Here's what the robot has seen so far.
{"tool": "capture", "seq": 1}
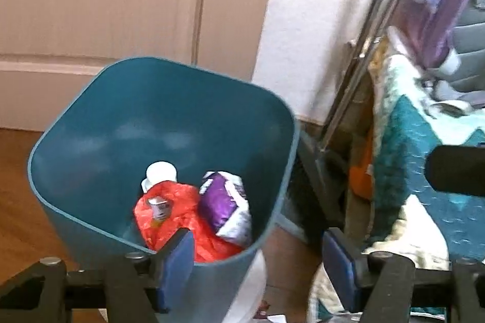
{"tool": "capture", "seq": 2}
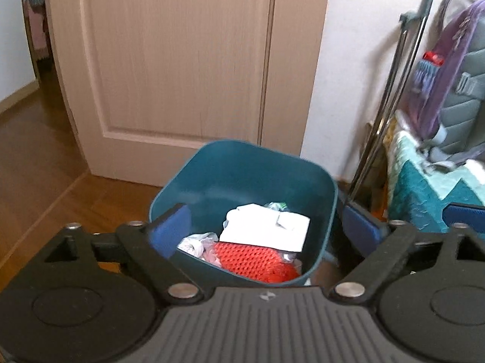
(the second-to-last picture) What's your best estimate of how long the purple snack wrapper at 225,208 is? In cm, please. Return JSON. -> {"value_cm": 7.4}
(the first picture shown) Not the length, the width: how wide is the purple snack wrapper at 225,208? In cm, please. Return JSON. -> {"value_cm": 5.2}
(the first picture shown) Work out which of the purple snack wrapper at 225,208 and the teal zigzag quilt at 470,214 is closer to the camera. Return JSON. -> {"value": "purple snack wrapper"}
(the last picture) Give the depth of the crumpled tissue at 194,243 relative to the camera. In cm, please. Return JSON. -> {"value_cm": 44.4}
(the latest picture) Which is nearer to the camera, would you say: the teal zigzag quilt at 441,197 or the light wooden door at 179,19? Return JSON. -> {"value": "teal zigzag quilt"}
